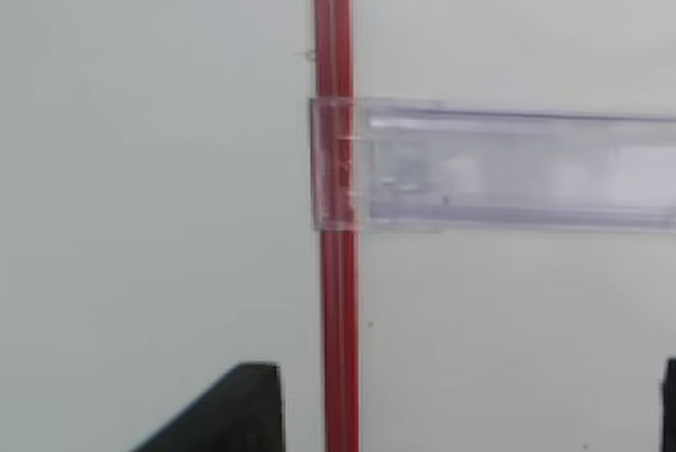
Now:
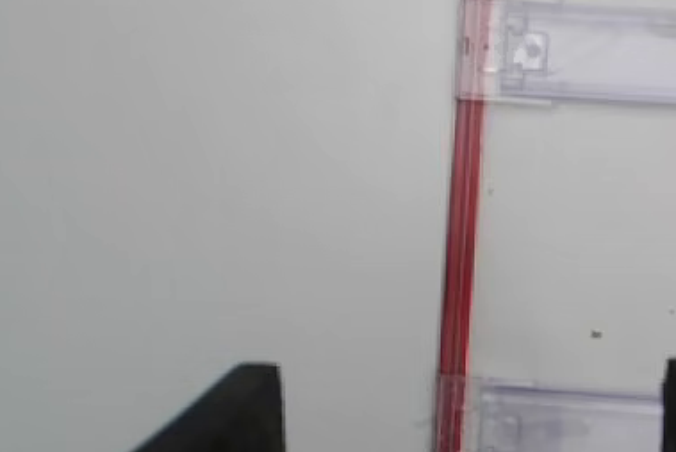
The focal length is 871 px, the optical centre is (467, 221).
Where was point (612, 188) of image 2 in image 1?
[512, 319]
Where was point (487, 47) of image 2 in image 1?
[350, 163]
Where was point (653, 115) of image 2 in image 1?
[557, 236]
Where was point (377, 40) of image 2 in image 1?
[214, 157]
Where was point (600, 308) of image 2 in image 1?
[504, 447]
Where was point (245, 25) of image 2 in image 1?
[49, 144]
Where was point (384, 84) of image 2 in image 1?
[230, 209]
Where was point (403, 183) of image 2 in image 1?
[267, 320]
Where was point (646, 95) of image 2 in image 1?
[548, 213]
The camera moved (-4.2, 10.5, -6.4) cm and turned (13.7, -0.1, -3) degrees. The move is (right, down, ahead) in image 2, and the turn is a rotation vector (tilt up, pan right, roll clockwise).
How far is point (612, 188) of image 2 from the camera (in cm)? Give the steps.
Same point in image 1: (512, 319)
Lens distortion: small
With the camera's turn undone = (512, 319) rotated by (-13.7, 0.1, 3) degrees = (505, 542)
Parallax in y = 542 - 188 = 354 px
Pixels from centre = 542 - 221 = 321 px
Depth = (focal length * move down - pixels from centre * move ahead) / parallax = (871 * 10.5 - 321 * (-6.4)) / 354 = (9145.5 - (-2054.4)) / 354 = 11199.9 / 354 = 31.6 cm
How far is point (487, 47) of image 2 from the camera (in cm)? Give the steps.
Same point in image 1: (350, 163)
Lens distortion: small
With the camera's turn undone = (350, 163) rotated by (-13.7, 0.1, 3) degrees = (348, 367)
Parallax in y = 367 - 47 = 320 px
Pixels from centre = 367 - 221 = 146 px
Depth = (focal length * move down - pixels from centre * move ahead) / parallax = (871 * 10.5 - 146 * (-6.4)) / 320 = (9145.5 - (-934.4)) / 320 = 10079.9 / 320 = 31.5 cm
